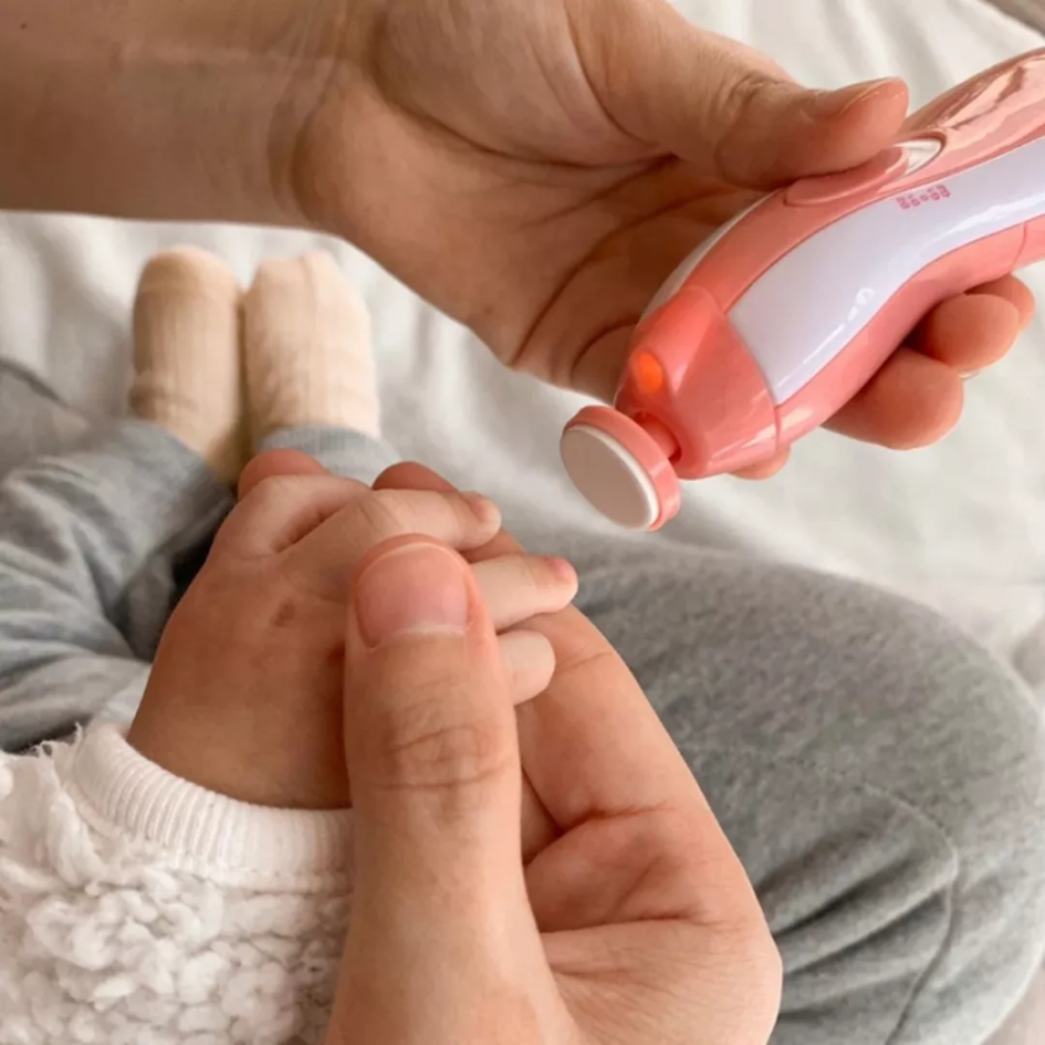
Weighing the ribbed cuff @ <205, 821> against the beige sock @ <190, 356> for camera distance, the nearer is the ribbed cuff.
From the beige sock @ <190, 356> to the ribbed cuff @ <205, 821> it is 24.3 centimeters.
